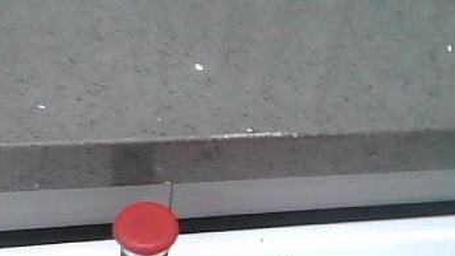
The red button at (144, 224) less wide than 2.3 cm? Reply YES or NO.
NO
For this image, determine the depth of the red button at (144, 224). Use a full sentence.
From where the picture was taken, the red button at (144, 224) is about 378 mm away.
